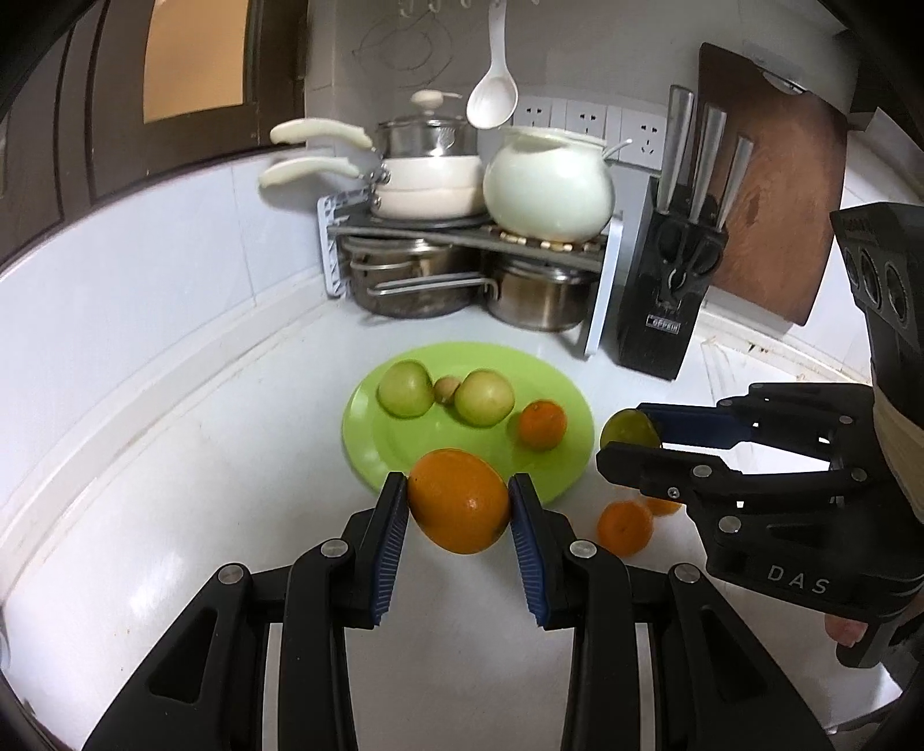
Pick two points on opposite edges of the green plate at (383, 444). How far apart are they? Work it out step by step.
Real size: about 21.9 cm
Edge pixels: (344, 411), (593, 429)
Apparent size = sqrt((593 - 344)^2 + (429 - 411)^2) = 250 px
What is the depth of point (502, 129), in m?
0.306
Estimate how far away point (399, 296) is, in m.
0.448
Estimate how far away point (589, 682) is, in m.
0.041
